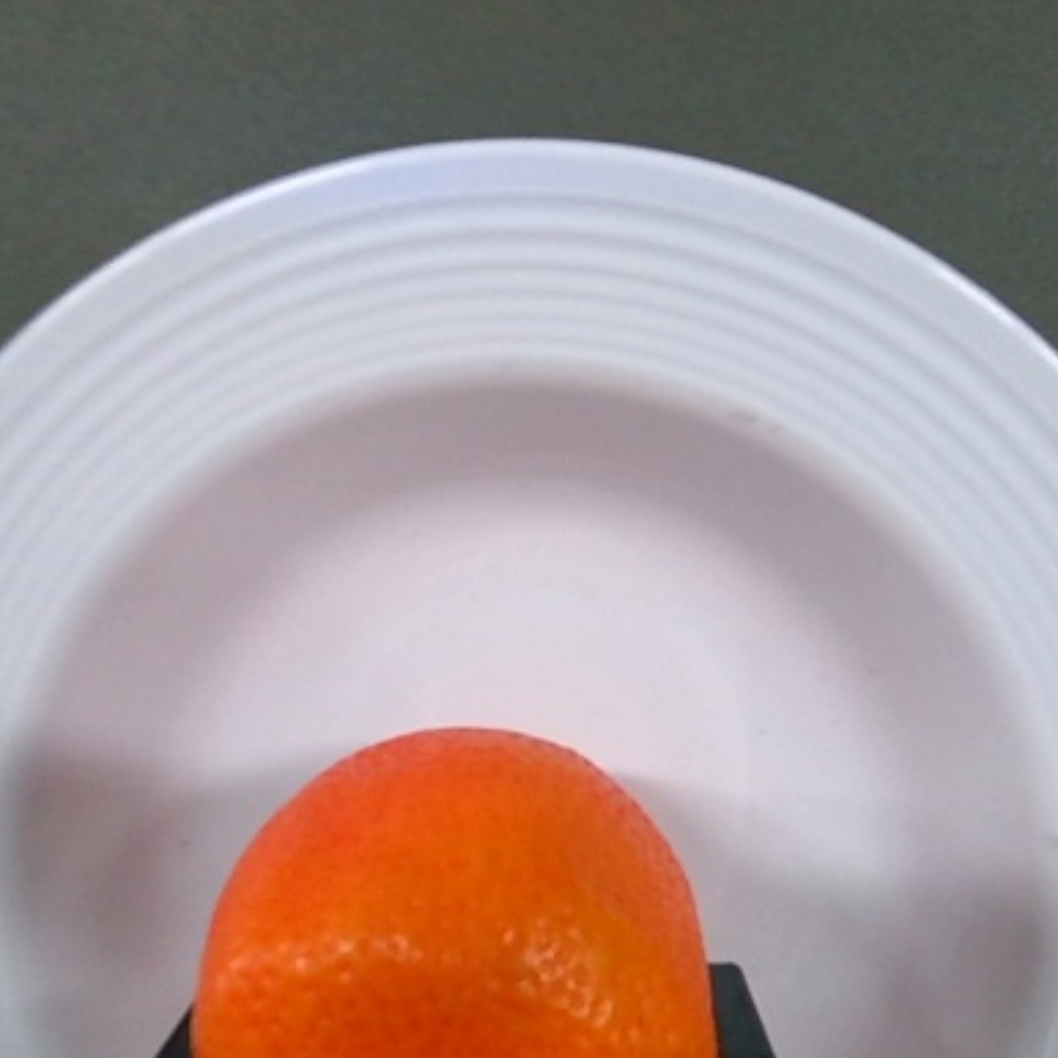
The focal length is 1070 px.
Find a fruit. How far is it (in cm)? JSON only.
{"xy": [459, 1037], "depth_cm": 10.8}
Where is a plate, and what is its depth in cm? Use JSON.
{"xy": [615, 453], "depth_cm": 16.7}
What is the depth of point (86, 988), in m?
0.178
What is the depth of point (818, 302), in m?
0.150
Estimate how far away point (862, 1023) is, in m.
0.178
